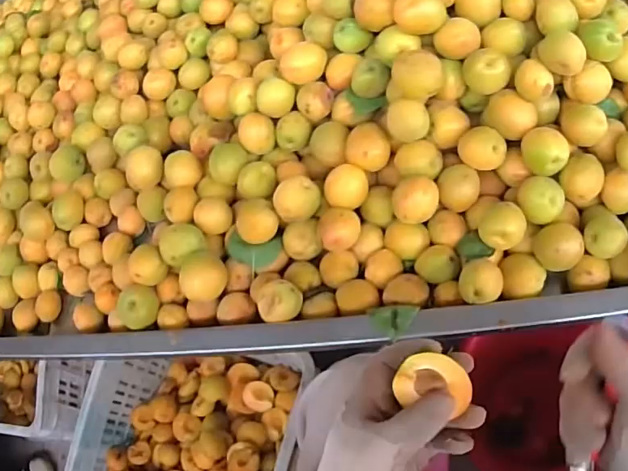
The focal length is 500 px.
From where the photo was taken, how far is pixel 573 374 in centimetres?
26.9

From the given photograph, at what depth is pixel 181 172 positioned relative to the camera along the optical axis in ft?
1.90

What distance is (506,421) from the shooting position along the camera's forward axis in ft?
2.38

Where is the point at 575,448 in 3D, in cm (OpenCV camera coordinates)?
(16.4, 13.8, 26.7)

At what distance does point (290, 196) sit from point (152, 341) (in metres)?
0.21

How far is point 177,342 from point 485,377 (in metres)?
0.52

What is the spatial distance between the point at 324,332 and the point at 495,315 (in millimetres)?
158

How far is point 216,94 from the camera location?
1.954 feet

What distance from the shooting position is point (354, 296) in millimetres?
495

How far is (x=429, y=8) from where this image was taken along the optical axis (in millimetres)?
431

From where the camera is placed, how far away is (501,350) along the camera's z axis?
79.8cm

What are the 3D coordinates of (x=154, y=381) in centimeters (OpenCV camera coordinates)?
(-29.6, 25.5, 84.3)

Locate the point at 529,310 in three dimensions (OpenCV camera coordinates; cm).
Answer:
(19.6, 6.9, 42.4)

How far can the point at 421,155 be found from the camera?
1.629ft

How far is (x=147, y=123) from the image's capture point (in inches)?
26.93
